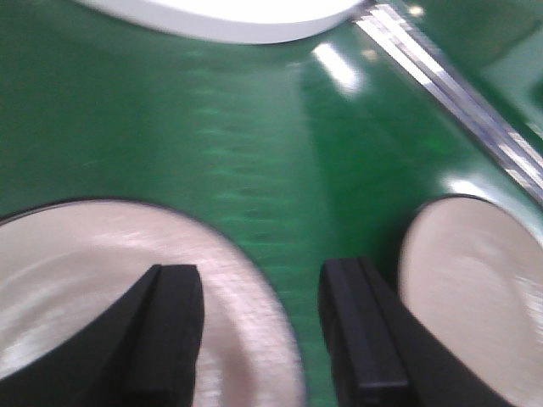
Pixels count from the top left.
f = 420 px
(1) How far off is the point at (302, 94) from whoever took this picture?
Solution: 17 in
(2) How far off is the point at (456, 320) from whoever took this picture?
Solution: 15 in
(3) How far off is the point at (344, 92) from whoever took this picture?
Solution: 18 in
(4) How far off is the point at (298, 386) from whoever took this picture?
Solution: 11 in
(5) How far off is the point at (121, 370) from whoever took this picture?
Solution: 3 in
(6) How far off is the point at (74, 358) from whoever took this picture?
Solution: 3 in
